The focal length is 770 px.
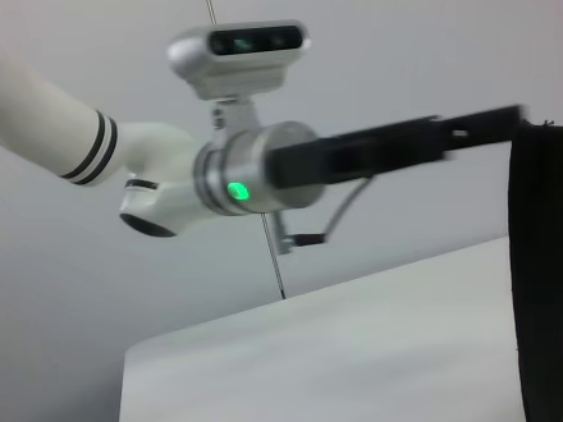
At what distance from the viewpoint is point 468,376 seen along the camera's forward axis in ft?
1.924

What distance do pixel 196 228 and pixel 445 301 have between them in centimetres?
30.6

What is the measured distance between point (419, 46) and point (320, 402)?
47.0 cm

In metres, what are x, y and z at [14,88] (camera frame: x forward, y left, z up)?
(0.520, 0.178, 0.081)

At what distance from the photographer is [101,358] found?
3.010 ft

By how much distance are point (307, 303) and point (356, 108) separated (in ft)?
0.768

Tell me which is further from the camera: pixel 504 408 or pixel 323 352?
pixel 323 352

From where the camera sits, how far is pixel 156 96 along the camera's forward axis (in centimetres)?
86.2

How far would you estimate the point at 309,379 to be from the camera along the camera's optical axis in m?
0.651

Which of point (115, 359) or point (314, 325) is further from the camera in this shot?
point (115, 359)

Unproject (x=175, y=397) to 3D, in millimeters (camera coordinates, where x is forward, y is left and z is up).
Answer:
(686, 94, -165)

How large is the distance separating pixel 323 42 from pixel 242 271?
28.2cm

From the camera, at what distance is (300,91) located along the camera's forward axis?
0.888 m

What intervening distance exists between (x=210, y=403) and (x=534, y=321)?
0.355 m

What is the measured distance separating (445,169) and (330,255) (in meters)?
0.172

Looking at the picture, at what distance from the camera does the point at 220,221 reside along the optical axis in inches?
35.73

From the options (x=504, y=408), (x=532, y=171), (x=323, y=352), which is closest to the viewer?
(x=532, y=171)

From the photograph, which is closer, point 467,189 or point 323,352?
point 323,352

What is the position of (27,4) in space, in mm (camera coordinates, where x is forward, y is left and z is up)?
(830, 269, 219)

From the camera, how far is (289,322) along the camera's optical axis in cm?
81.0

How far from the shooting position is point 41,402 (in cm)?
91.7

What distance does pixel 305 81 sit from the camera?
887mm

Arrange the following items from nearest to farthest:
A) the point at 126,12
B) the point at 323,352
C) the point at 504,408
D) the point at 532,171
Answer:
1. the point at 532,171
2. the point at 504,408
3. the point at 323,352
4. the point at 126,12
